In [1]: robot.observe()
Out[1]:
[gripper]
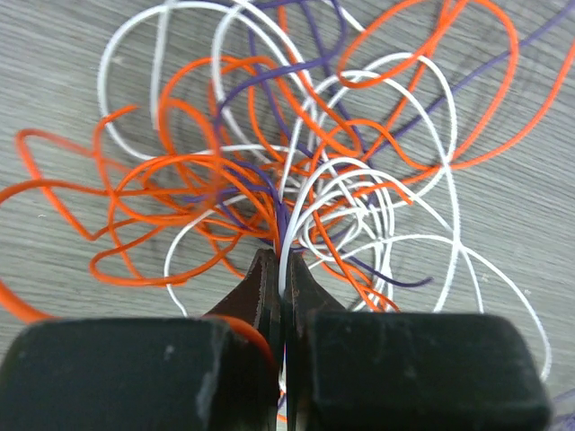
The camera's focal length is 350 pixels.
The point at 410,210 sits 168 millimetres from the camera.
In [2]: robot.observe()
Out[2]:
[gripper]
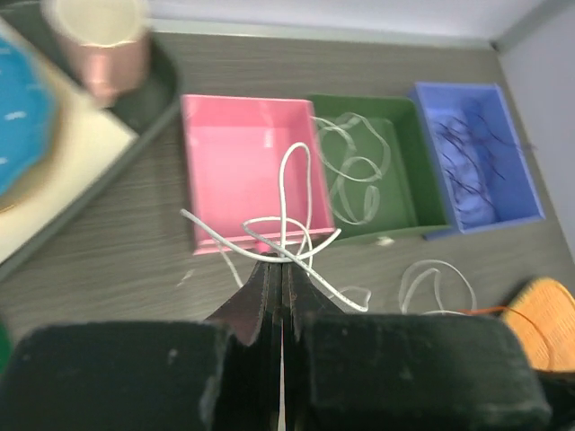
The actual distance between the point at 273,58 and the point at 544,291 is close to 566 millimetres.
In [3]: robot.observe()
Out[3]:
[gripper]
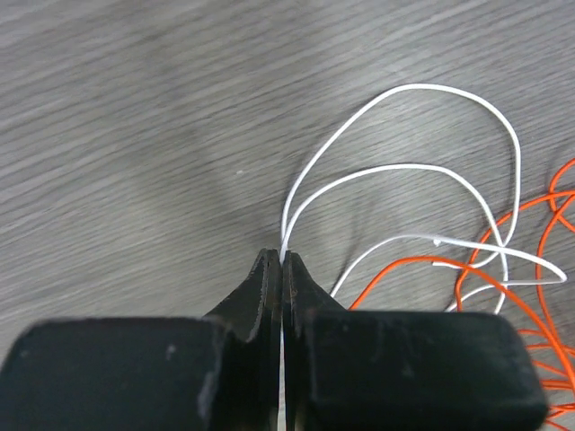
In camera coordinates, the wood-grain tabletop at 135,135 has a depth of 139 millimetres.
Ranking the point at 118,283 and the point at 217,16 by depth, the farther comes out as the point at 118,283.
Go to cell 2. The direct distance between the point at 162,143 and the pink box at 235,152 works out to 91 millimetres.
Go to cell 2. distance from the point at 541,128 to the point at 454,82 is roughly 217 millimetres
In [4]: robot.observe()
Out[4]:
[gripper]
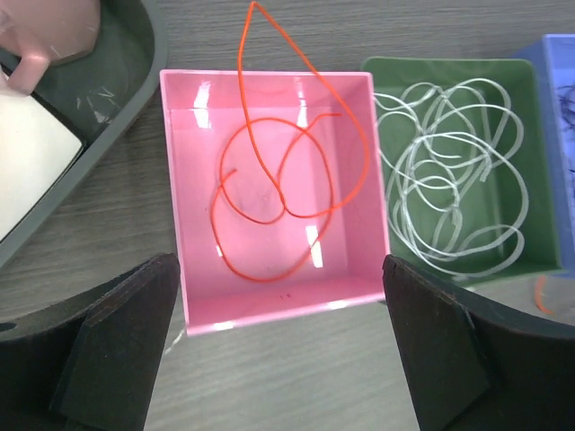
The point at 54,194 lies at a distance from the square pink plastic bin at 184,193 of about 94 millimetres.
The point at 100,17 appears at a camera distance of 265 millimetres.
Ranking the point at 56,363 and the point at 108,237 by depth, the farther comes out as the point at 108,237.
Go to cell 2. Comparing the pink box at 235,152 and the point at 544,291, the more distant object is the point at 544,291.
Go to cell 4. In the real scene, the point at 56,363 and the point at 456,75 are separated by 371 millimetres, point to point.
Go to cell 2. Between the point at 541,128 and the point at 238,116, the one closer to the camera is the point at 238,116.
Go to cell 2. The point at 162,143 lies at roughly 434 millimetres from the camera.
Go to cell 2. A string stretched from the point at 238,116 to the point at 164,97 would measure 94 millimetres.
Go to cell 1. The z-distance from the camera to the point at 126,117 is 130 millimetres.
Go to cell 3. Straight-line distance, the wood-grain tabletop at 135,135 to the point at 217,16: 55 millimetres.
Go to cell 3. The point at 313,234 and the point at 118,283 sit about 92 millimetres from each other.
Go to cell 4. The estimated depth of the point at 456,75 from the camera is 331 millimetres.
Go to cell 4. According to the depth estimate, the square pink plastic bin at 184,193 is 286 millimetres from the camera.
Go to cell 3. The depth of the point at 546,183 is 159 millimetres.
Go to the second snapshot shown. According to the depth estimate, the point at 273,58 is 524 millimetres from the camera.
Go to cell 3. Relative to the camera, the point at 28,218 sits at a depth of 147 millimetres.
